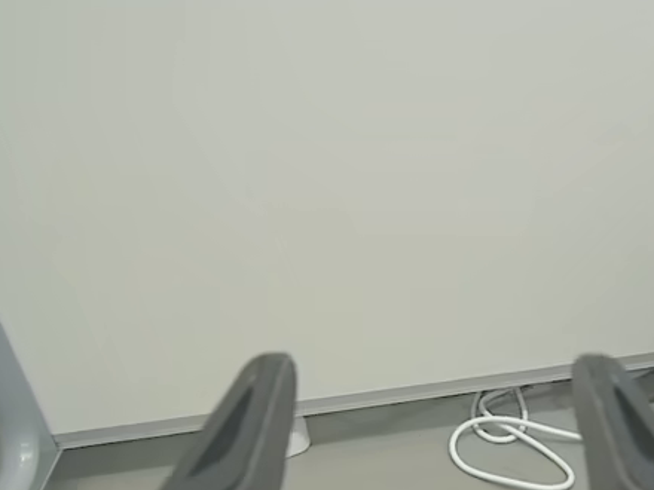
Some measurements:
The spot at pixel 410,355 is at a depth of 0.796 metres.
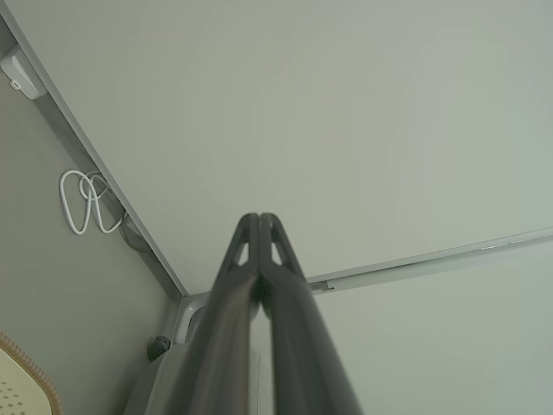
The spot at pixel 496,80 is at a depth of 0.635 metres.
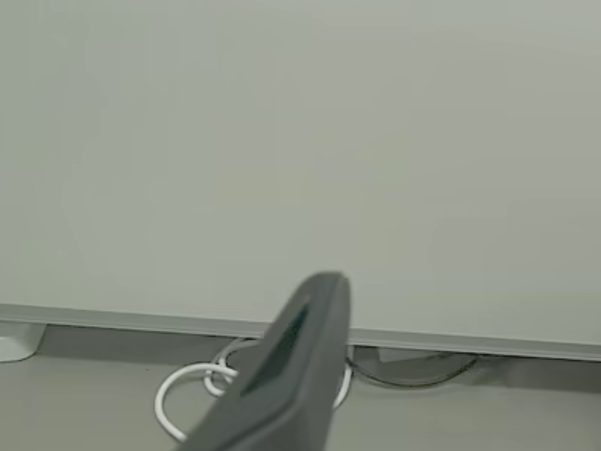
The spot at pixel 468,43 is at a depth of 0.600 metres.
